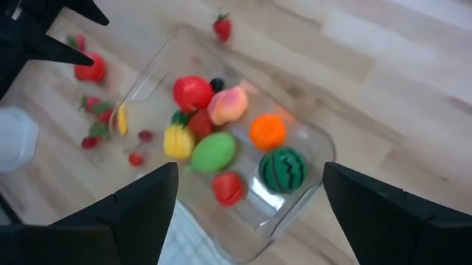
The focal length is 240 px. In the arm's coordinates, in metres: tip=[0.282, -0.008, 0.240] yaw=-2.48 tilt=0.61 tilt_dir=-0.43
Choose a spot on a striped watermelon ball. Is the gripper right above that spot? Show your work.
Striped watermelon ball: at (284, 169)
Spot straight below the gripper: (292, 173)
Offset right in the picture ≈ -0.009 m
Offset up in the picture ≈ 0.005 m
Picture right, in the arm's axes = (cos(yaw), sin(yaw)) = (cos(-2.48), sin(-2.48)) = (-0.789, -0.614)
Picture up, in the arm's axes = (-sin(yaw), cos(yaw)) = (0.614, -0.789)
Move = offset right * picture right + offset up * picture up = -0.009 * (-0.789, -0.614) + 0.005 * (0.614, -0.789) = (0.010, 0.002) m
New position = tip + move = (0.282, -0.008) + (0.010, 0.002) = (0.292, -0.006) m
Distance to move = sqrt(0.010^2 + 0.002^2) = 0.010 m
Lined up (within 0.02 m)? 0.010 < 0.02, so yes
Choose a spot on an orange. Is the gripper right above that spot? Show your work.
Orange: at (267, 131)
Spot straight below the gripper: (292, 173)
Offset right in the picture ≈ -0.033 m
Offset up in the picture ≈ 0.056 m
Picture right, in the arm's axes = (cos(yaw), sin(yaw)) = (cos(-2.48), sin(-2.48)) = (-0.789, -0.614)
Picture up, in the arm's axes = (-sin(yaw), cos(yaw)) = (0.614, -0.789)
Move = offset right * picture right + offset up * picture up = -0.033 * (-0.789, -0.614) + 0.056 * (0.614, -0.789) = (0.060, -0.024) m
New position = tip + move = (0.282, -0.008) + (0.060, -0.024) = (0.342, -0.032) m
Distance to move = sqrt(0.060^2 + (-0.024)^2) = 0.065 m
Lined up (within 0.02 m)? 0.065 >= 0.02, so no
